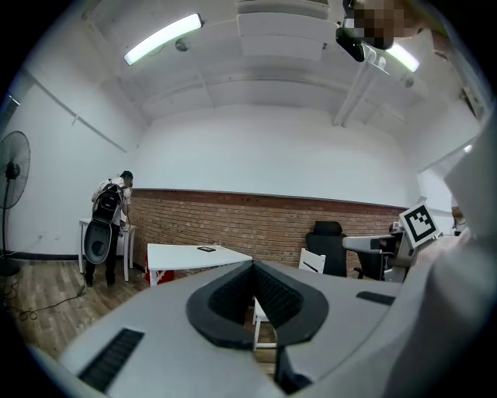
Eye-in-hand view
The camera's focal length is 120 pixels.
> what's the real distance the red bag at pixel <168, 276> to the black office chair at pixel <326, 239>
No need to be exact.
Estimated: 2084 millimeters.
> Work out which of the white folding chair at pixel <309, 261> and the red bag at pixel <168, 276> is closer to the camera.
I'd say the white folding chair.
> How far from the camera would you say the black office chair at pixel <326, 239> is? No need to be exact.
That's 1163 millimeters.
